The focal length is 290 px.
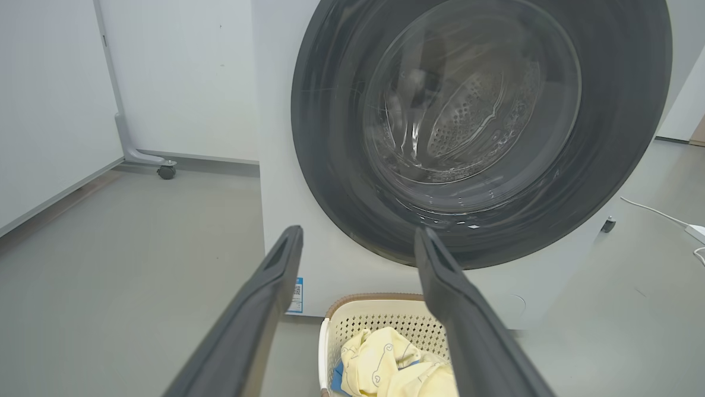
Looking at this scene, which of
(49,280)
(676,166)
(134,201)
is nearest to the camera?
(49,280)

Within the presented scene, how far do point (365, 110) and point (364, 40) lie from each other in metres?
0.089

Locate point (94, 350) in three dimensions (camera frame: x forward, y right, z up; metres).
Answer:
(0.542, -0.486, -0.288)

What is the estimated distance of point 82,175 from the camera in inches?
36.26

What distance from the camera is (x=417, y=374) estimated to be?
17.93 inches

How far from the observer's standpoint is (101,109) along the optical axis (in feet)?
3.140

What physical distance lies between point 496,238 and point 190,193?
3.313 feet

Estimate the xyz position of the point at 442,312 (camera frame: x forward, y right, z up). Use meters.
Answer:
(0.084, 0.026, -0.033)

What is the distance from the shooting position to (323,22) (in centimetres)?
32.5

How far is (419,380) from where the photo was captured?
0.443 metres

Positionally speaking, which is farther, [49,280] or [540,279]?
[49,280]

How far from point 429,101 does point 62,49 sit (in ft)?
3.403

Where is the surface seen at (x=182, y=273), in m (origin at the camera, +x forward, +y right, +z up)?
(0.731, -0.421, -0.185)

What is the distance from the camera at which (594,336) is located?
668mm

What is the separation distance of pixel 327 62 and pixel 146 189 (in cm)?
102.0

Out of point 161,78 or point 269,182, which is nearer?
point 269,182

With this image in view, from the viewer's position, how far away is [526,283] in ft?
1.826

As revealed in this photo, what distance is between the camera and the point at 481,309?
2.83 inches

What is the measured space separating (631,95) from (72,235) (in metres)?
1.248

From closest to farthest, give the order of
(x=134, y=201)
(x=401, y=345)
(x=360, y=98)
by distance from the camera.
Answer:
1. (x=360, y=98)
2. (x=401, y=345)
3. (x=134, y=201)

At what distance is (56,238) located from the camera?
79.1 cm

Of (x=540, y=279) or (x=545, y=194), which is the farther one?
(x=540, y=279)

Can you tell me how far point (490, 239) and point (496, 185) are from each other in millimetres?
89
